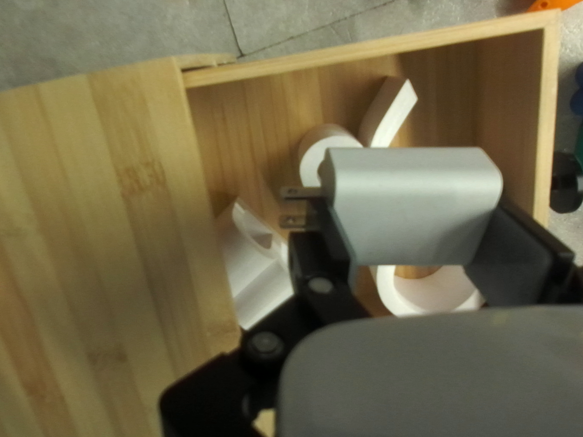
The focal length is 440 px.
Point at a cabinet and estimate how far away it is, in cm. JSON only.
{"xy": [43, 240], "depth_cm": 21.1}
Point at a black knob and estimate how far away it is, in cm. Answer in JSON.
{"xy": [567, 182], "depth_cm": 21.1}
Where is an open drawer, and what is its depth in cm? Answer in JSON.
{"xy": [382, 48], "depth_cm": 17.1}
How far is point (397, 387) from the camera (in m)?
0.070
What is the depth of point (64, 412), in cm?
24.9
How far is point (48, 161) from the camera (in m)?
0.197
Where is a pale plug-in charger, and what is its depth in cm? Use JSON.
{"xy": [423, 187], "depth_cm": 13.4}
